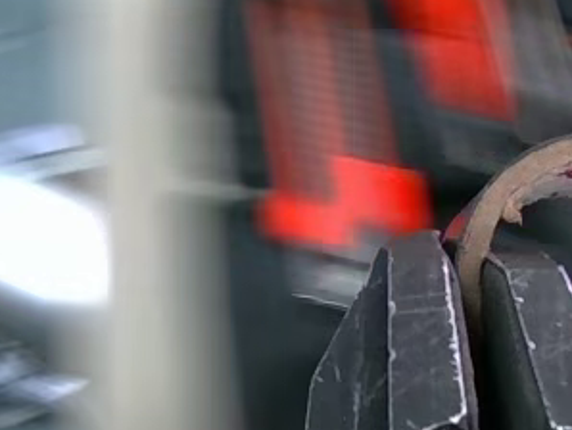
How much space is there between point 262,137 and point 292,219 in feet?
0.09

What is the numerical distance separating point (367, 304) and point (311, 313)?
0.11 m

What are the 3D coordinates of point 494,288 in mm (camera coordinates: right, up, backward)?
(22, -8, -79)

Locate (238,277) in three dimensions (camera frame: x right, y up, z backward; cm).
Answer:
(-1.1, -1.5, -19.0)

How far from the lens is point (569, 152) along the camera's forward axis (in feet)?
0.33

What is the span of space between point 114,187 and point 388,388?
18.7 centimetres

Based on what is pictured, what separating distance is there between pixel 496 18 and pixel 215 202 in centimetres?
10.0

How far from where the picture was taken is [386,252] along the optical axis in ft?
0.28

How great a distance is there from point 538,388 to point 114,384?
16.1cm

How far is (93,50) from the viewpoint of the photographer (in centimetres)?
27.0

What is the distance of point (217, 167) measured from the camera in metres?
0.21

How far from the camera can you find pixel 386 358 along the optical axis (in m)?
0.07

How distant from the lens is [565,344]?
66 millimetres

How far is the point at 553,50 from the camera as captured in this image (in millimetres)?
212

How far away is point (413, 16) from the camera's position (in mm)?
228

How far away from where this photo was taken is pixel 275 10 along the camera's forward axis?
0.24 metres

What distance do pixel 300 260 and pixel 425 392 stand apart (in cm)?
13.0

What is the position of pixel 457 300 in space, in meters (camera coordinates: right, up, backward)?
(0.017, -0.008, -0.075)
